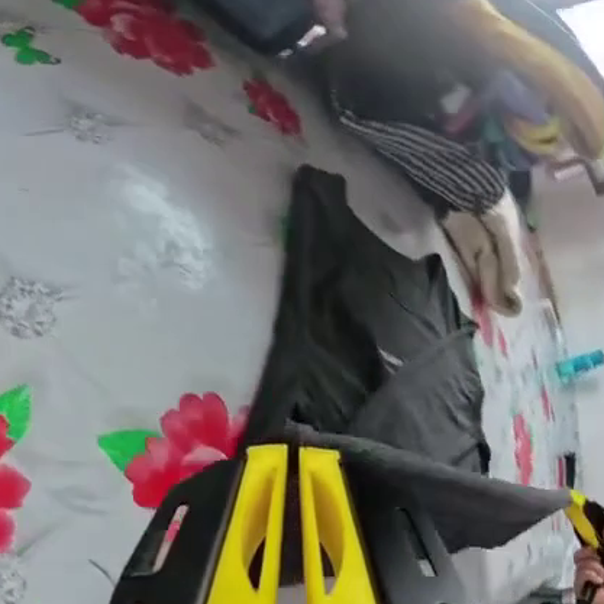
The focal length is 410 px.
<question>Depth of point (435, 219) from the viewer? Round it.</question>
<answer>~108 cm</answer>
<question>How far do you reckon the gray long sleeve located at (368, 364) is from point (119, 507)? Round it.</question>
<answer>~39 cm</answer>
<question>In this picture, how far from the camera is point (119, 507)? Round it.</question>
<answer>~27 cm</answer>
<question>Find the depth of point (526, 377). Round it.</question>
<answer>~157 cm</answer>
